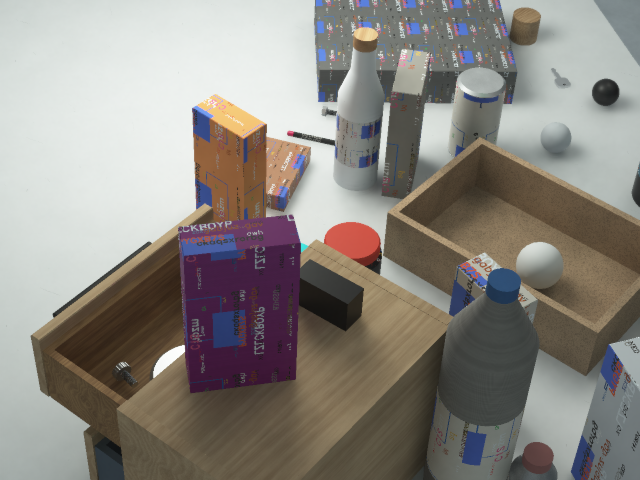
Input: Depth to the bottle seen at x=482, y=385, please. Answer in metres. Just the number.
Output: 1.2
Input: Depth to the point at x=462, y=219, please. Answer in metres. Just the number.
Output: 1.6
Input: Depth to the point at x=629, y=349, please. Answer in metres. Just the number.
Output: 1.2
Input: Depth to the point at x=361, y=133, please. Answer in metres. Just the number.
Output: 1.6
